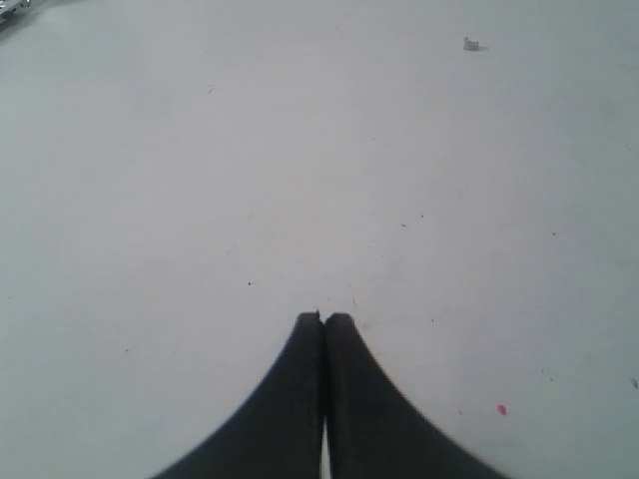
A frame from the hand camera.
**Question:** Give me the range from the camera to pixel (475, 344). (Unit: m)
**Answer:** Pixel (475, 344) lies at roughly 0.267 metres from the camera.

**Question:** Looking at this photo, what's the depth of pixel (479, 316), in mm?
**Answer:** Pixel (479, 316) appears at a camera distance of 279 millimetres.

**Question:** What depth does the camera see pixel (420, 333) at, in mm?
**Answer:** Measured from the camera, pixel (420, 333) is 274 millimetres away.

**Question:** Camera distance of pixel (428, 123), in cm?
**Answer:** Looking through the camera, pixel (428, 123) is about 42.4 centimetres away.

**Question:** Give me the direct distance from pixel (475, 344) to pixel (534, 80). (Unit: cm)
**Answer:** The vector from pixel (475, 344) to pixel (534, 80) has a length of 30.1 centimetres.

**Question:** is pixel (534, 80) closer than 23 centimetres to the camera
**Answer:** No

